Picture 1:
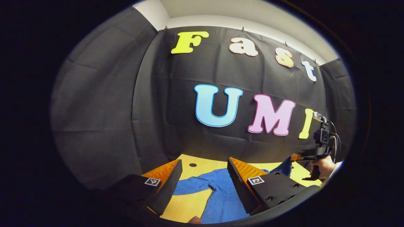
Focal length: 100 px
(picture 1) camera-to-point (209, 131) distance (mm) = 693
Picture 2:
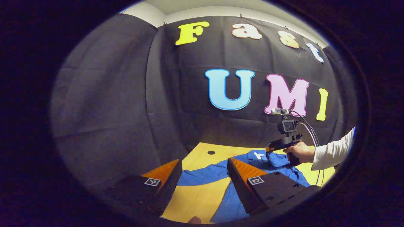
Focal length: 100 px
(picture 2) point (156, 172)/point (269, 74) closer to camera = point (156, 172)
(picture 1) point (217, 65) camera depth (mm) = 598
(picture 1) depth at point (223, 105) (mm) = 642
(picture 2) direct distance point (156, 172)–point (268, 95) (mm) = 694
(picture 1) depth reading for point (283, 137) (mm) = 608
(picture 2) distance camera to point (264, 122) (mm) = 610
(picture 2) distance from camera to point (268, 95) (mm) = 550
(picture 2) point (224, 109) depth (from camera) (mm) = 655
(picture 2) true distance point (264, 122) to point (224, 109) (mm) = 305
